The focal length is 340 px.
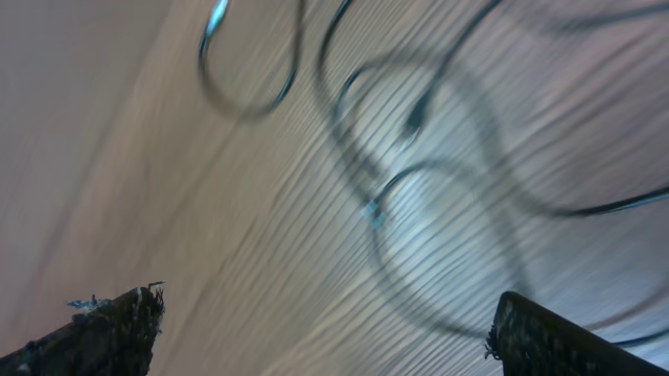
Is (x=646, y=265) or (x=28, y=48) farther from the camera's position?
(x=28, y=48)

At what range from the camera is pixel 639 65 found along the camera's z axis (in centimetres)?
22.2

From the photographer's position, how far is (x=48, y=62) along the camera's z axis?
36.5 centimetres

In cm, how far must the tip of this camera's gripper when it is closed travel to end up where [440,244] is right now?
21.0

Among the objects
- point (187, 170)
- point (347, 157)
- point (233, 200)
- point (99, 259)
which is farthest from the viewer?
point (99, 259)

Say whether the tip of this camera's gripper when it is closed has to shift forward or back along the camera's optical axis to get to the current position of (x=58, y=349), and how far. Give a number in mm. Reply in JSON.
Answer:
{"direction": "back", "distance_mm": 32}

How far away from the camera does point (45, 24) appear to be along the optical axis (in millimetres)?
354

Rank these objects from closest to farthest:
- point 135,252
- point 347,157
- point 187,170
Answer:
point 347,157 < point 187,170 < point 135,252

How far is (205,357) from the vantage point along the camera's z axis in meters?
0.41

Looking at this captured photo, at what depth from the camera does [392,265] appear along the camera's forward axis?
0.989 feet

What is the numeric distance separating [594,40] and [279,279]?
331 millimetres

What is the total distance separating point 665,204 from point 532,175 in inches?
3.06

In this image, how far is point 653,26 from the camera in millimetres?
218

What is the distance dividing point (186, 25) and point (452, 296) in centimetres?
40.3

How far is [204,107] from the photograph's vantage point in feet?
1.27

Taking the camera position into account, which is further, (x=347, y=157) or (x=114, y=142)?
(x=114, y=142)

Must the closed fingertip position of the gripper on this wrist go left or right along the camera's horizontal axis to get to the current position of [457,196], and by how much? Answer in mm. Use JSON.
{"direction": "right", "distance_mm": 102}

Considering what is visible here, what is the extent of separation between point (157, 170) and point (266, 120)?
175mm

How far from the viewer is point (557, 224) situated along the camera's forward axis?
9.70 inches

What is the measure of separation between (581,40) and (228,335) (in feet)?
1.41

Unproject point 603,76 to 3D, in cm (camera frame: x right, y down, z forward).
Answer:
(18.7, -7.5, 23.0)

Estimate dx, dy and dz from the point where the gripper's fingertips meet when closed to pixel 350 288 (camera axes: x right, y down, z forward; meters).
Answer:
(0.018, 0.062, 0.226)

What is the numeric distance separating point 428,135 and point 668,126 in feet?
0.50

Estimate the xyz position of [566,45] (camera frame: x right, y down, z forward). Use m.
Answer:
(0.166, -0.100, 0.238)

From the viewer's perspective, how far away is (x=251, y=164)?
14.28 inches

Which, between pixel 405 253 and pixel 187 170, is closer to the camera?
pixel 405 253

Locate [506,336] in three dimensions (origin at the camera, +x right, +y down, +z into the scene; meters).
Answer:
(0.047, 0.041, 0.091)
